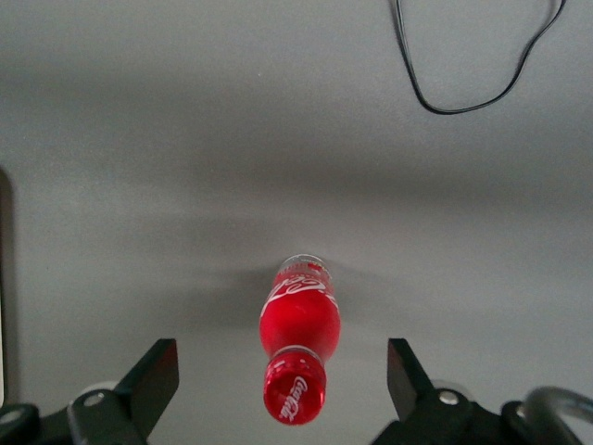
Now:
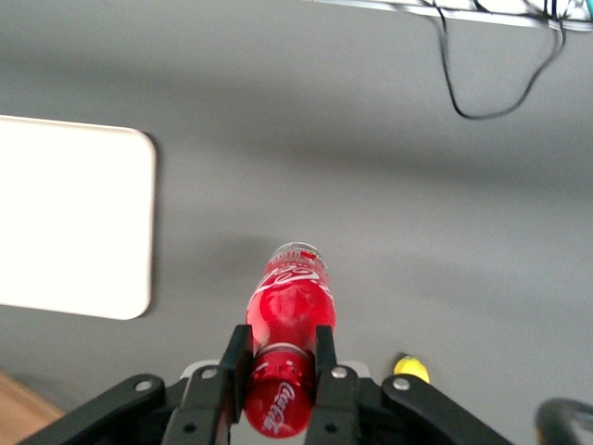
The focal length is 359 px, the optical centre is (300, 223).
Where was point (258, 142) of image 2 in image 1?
[147, 164]
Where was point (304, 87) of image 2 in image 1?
[205, 83]
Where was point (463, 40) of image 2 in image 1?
[424, 8]
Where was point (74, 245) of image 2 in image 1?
out of view
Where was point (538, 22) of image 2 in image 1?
out of view
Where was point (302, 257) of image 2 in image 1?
moved
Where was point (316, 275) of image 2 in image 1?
moved
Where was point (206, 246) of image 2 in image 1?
[83, 315]
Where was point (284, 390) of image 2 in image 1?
moved
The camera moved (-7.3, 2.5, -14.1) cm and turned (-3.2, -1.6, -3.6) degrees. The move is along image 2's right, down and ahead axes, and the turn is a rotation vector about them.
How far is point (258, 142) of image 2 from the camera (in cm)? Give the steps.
In image 1: (147, 164)
Lens distortion: small
With the camera's turn undone = (147, 164) rotated by (3.2, 1.6, 3.6) degrees = (162, 135)
Disparity in x = 162 - 258 = -96 px
Pixels from centre = 162 - 300 = -138 px
Depth = (focal length * move right - pixels from centre * move ahead) / disparity = (359 * (-7.3) - (-138) * (-14.1)) / (-96) = (-2620.7 - 1945.8) / (-96) = -4566.5 / (-96) = 47.6 cm
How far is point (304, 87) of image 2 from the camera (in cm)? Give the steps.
In image 1: (205, 83)
Lens distortion: small
With the camera's turn undone = (205, 83) rotated by (3.2, 1.6, 3.6) degrees = (223, 55)
Disparity in x = 223 - 304 = -81 px
Pixels from centre = 223 - 300 = -77 px
Depth = (focal length * move right - pixels from centre * move ahead) / disparity = (359 * (-7.3) - (-77) * (-14.1)) / (-81) = (-2620.7 - 1085.7) / (-81) = -3706.4 / (-81) = 45.8 cm
